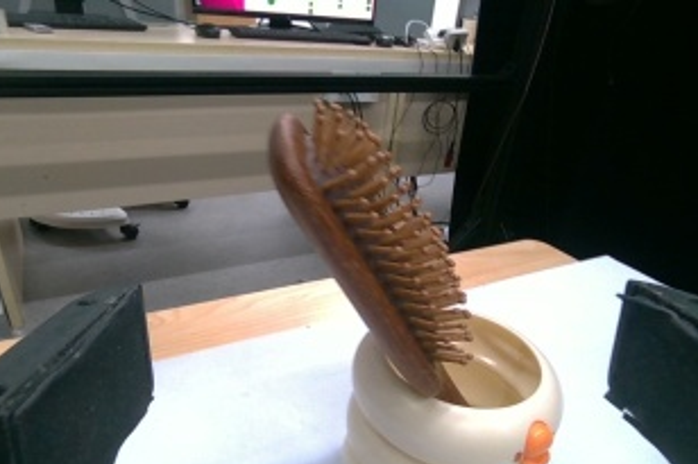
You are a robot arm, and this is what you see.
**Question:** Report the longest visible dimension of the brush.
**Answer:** 114 millimetres.

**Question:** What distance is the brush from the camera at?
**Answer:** 166 millimetres.

